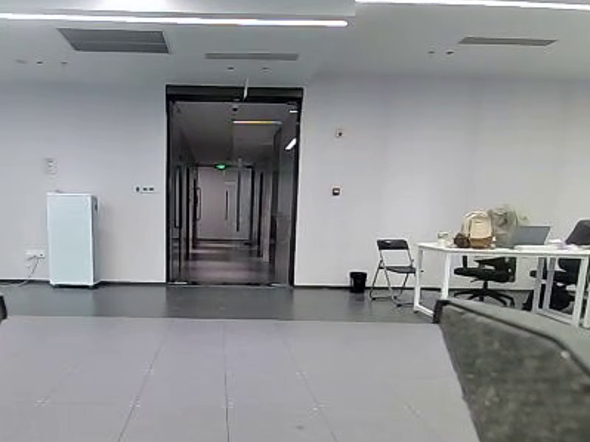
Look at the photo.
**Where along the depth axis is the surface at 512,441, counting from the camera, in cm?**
From the lens, the surface at 512,441 is about 7.5 centimeters away.

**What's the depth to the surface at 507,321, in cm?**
The range from the camera to the surface at 507,321 is 7.8 centimeters.

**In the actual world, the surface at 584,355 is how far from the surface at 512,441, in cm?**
As the crow flies, the surface at 584,355 to the surface at 512,441 is 2.0 centimeters.

